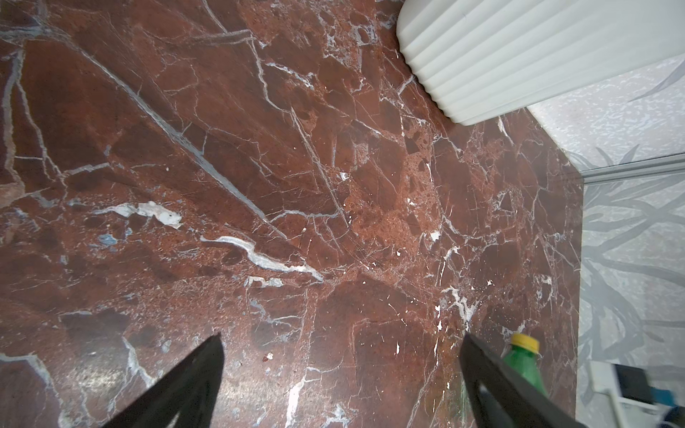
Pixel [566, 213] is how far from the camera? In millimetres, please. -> The depth is 618 mm.
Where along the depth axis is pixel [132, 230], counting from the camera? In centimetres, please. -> Depth: 19.1 cm.
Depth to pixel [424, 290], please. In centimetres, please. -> I'd estimate 34.3 cm.
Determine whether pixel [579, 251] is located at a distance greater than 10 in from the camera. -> Yep
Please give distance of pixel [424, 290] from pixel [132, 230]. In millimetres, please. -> 335 mm
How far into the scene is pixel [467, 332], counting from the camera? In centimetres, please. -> The camera is 38.4 cm from pixel [467, 332].
